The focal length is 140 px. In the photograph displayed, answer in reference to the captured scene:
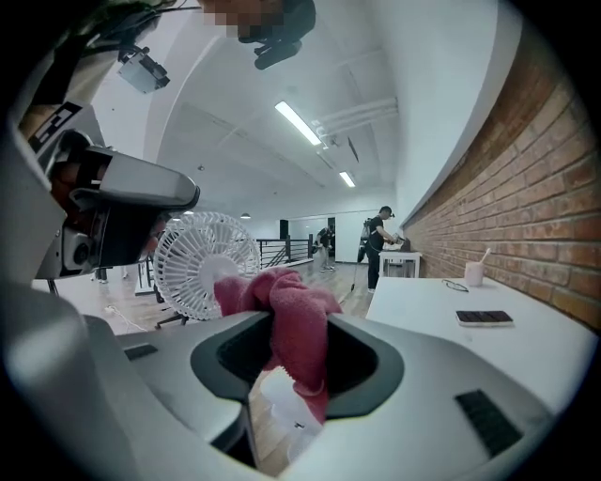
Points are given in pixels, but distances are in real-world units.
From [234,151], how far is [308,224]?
3.023 metres

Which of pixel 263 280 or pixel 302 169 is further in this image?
pixel 302 169

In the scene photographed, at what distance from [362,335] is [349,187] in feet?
17.193

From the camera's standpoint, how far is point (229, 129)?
7.044 ft

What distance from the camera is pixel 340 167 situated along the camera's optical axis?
3246 millimetres

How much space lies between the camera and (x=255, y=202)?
484.7 centimetres

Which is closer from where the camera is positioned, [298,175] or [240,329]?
[240,329]

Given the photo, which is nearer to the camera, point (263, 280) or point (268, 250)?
point (263, 280)

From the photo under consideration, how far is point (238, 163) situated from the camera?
3.252 m

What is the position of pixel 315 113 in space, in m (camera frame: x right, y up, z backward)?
(0.273, 2.064, -1.847)

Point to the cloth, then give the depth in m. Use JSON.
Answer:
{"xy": [296, 324], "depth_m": 0.084}

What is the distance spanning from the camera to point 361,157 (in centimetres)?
302.6

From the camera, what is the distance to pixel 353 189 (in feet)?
15.050

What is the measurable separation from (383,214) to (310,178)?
2758 millimetres

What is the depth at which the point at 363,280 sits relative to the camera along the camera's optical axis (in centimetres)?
300.3

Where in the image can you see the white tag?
[283, 403]

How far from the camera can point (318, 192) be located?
489.2cm

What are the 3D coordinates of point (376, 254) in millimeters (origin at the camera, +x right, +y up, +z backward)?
(1297, -244, -2216)

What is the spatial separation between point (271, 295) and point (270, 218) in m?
4.672
